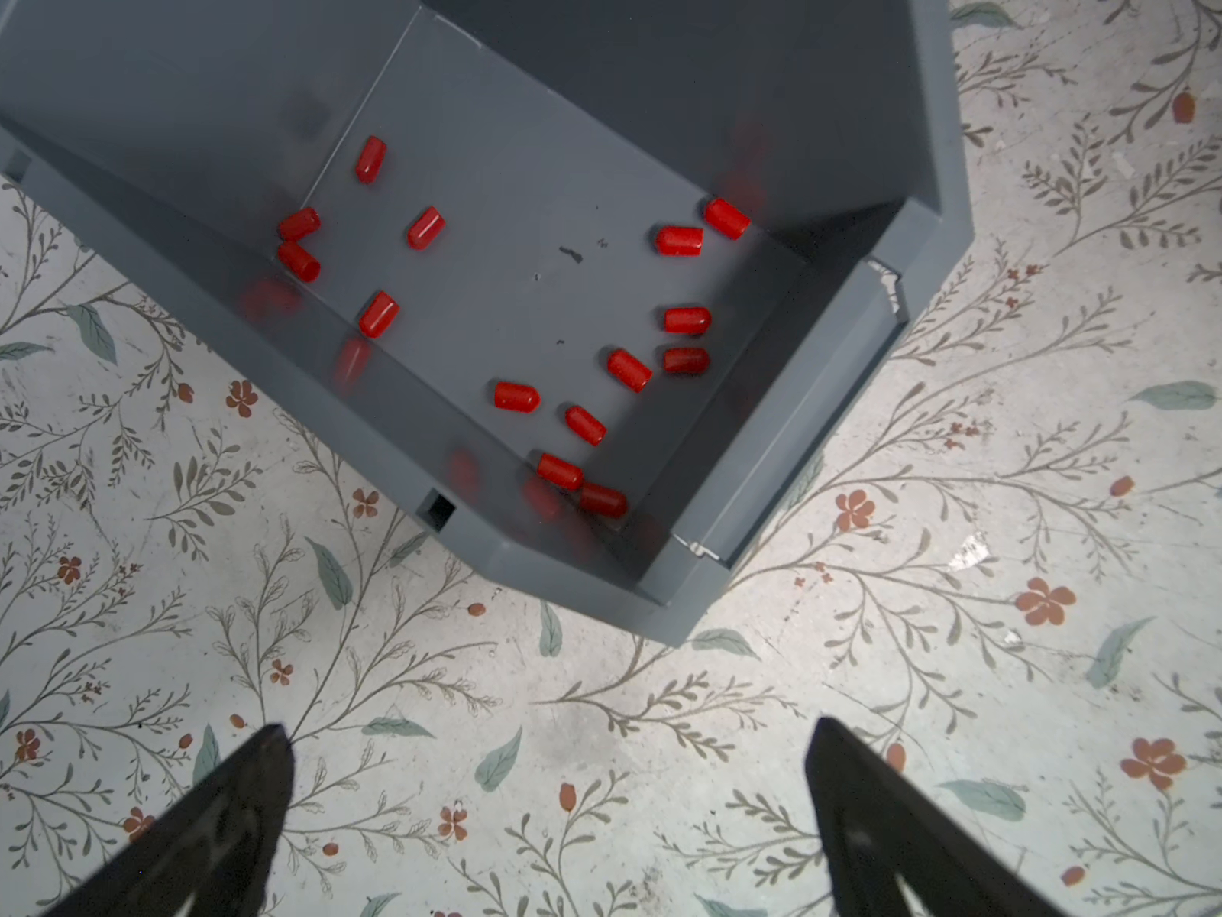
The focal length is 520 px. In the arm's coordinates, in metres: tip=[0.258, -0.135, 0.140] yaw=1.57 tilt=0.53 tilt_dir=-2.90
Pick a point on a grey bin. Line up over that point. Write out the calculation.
Grey bin: pixel (568, 122)
Going straight down, the gripper lands at: (582, 595)
Gap right in the picture ≈ -0.004 m
Gap up in the picture ≈ 0.191 m
Picture right, in the arm's axes = (cos(yaw), sin(yaw)) = (cos(1.57), sin(1.57)) = (0.001, 1.000)
Picture up, in the arm's axes = (-sin(yaw), cos(yaw)) = (-1.000, 0.001)
Move = gap right × picture right + gap up × picture up = -0.004 × (0.001, 1.000) + 0.191 × (-1.000, 0.001) = (-0.191, -0.004) m
Goal = tip + move = (0.258, -0.135) + (-0.191, -0.004) = (0.067, -0.139) m
Length of the move = √((-0.191)² + (-0.004)²) = 0.191 m
Lined up already (within 0.02 m)? 0.191 ≥ 0.02, so no
